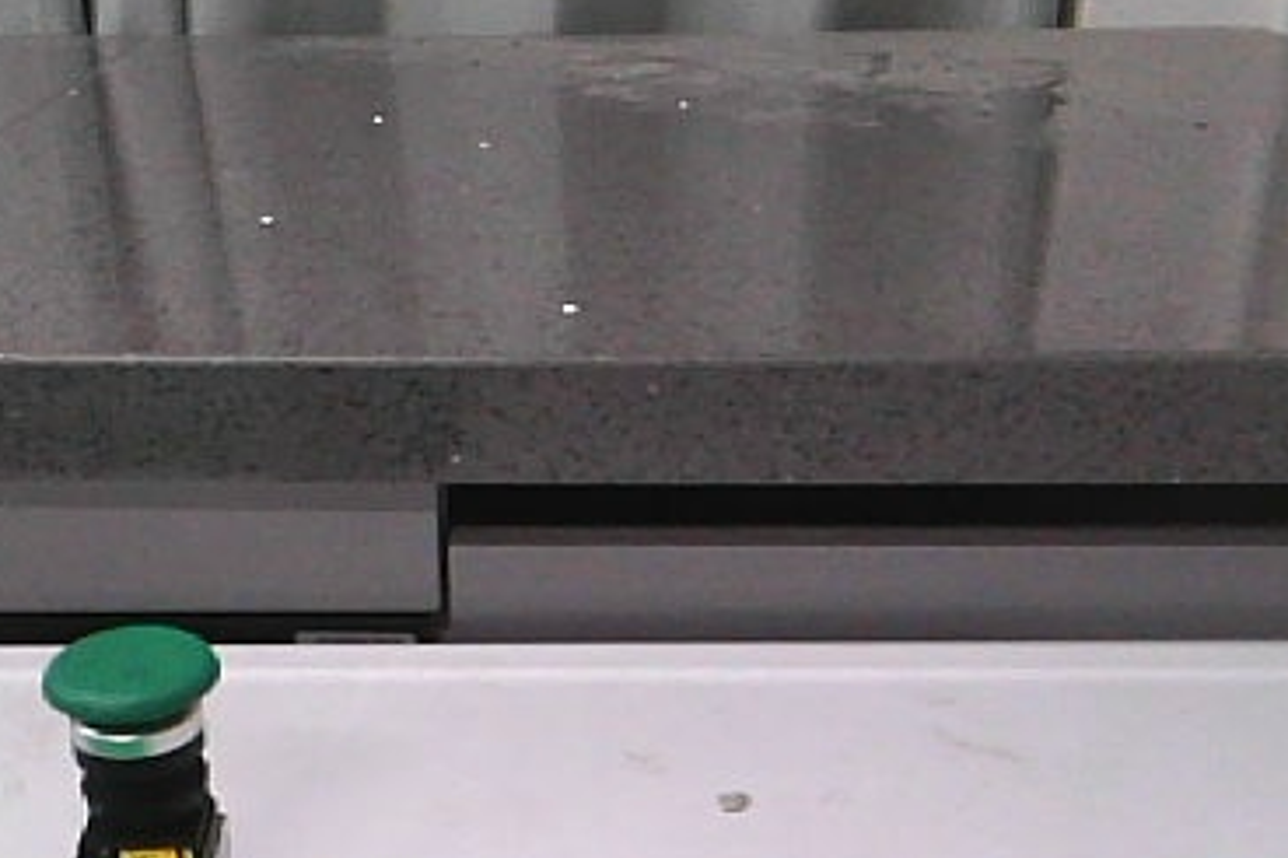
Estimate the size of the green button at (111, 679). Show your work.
True size ≈ 3.7 cm
Edges: (43, 679), (215, 679)
Size in pixels = 215 - 43 = 172 px
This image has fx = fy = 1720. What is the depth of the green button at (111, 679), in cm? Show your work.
Depth = focal length × true size / size in pixels = 1720 × 3.7 / 172 = 37.0 cm
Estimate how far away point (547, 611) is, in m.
0.562
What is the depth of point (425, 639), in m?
0.568
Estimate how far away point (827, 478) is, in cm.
51.8
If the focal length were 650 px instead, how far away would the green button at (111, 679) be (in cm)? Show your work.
Depth = focal length × true size / size in pixels = 650 × 3.7 / 172 = 14.0 cm
